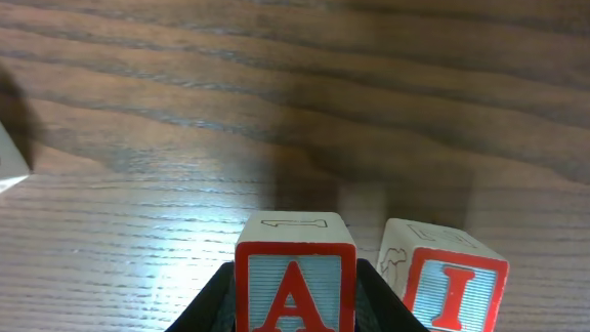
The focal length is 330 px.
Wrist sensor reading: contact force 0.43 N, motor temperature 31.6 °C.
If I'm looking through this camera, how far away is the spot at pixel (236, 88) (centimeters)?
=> approx. 12.4 centimetres
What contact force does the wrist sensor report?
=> 0.43 N
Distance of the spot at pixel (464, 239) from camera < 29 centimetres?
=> yep
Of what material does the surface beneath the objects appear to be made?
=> The surface appears to be made of dark brown wood with a visible grain.
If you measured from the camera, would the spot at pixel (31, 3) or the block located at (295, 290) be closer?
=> the block located at (295, 290)
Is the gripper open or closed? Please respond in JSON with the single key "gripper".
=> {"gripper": "closed"}
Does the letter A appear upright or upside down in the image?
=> The letter A appears upright in the image.
